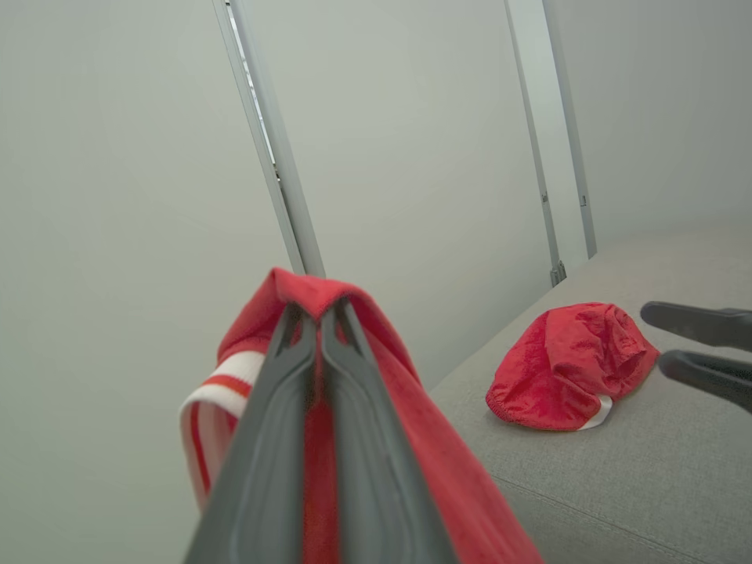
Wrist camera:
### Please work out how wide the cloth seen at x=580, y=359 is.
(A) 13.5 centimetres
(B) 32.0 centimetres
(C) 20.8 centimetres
(A)

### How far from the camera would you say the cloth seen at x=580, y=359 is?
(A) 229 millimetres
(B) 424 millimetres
(B)

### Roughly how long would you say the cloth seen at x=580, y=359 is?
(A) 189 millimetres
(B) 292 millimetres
(A)

